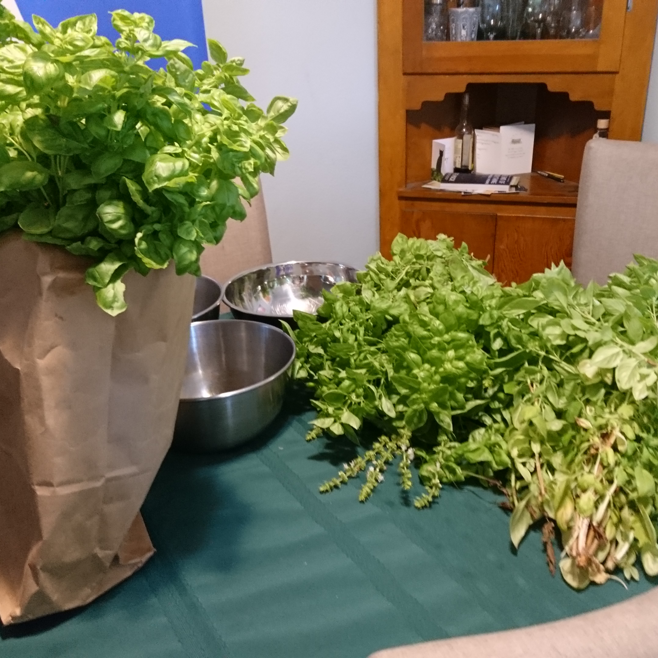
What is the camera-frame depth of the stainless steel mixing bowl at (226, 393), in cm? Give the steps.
Edge pixels: (229, 319), (229, 448)
True size across the view ≈ 18.5 cm
Size in the image = 448 − 319 = 129 px
Focal length ≈ 640 px
Distance = focal length × true size / size in the image = 640 × 18.5 / 129 = 91.8 cm
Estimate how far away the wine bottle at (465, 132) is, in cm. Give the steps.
Edge pixels: (465, 92), (463, 172)
True size across the view ≈ 25.1 cm
Size in the image = √((465 − 463)² + (172 − 92)²) = 80 px
Distance = focal length × true size / size in the image = 640 × 25.1 / 80 = 200.8 cm
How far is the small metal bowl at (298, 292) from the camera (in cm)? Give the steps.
Edge pixels: (231, 311), (356, 270)
True size across the view ≈ 25.6 cm
Size in the image = √((356 − 231)² + (311 − 270)²) = 132 px
Distance = focal length × true size / size in the image = 640 × 25.6 / 132 = 124.1 cm
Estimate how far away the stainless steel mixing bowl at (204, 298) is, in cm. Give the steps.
Edge pixels: (207, 276), (203, 320)
True size across the view ≈ 7.9 cm
Size in the image = √((207 − 203)² + (320 − 276)²) = 44 px
Distance = focal length × true size / size in the image = 640 × 7.9 / 44 = 114.9 cm
